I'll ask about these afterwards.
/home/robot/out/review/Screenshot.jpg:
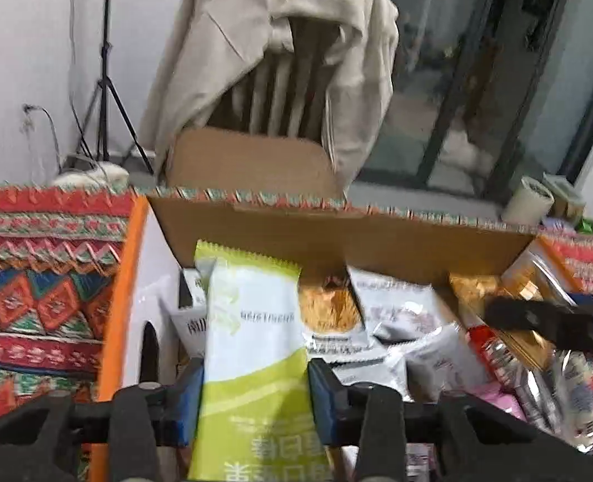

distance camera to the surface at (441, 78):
182.2 cm
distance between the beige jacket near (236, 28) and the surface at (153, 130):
33.2 cm
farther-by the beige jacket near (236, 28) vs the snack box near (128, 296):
65.9 cm
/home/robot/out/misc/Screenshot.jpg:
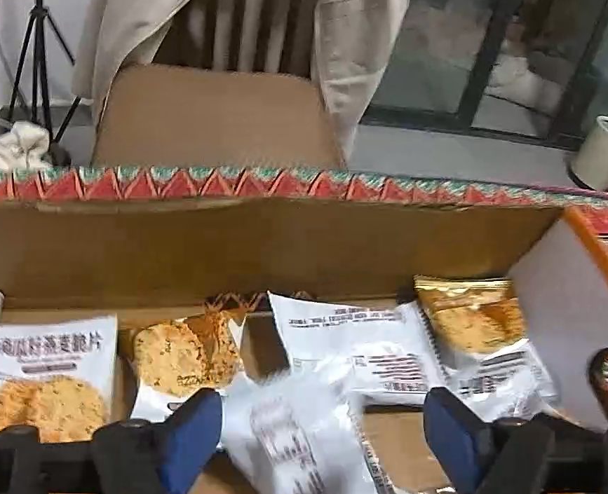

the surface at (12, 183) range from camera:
30.4 cm
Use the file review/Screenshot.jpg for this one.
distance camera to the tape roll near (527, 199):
188.5 cm
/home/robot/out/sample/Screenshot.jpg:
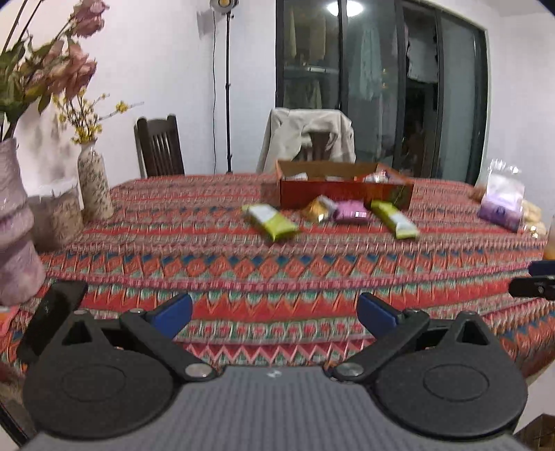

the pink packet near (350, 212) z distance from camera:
50.8 cm
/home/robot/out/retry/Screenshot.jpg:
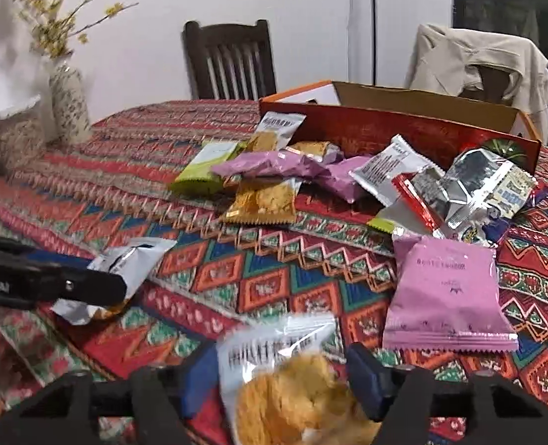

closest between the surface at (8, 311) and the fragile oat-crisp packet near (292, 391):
the fragile oat-crisp packet near (292, 391)
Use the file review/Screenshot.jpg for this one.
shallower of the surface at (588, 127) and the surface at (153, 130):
the surface at (153, 130)
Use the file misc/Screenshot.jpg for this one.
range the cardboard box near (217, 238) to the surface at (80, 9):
139.2 cm
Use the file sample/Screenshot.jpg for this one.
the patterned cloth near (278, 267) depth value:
37.0 cm
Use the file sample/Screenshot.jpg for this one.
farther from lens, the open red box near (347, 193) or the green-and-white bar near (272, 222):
the open red box
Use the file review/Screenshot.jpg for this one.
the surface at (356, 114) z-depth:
100.4 cm
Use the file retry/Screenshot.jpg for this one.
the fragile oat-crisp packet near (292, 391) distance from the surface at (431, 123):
31.0 cm
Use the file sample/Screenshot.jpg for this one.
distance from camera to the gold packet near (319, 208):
51.8 cm
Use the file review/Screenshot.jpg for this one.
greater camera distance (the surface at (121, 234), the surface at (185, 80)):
the surface at (185, 80)
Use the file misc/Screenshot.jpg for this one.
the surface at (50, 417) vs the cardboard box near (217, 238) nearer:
the surface at (50, 417)
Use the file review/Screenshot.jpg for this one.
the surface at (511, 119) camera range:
205.9 cm
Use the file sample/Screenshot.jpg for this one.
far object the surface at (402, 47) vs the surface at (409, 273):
the surface at (402, 47)
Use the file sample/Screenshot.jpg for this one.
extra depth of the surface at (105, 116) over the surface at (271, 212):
15.4 cm
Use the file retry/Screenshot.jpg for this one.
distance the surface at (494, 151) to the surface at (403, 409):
33.3 cm
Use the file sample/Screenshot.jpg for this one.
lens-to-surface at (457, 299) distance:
28.4 cm
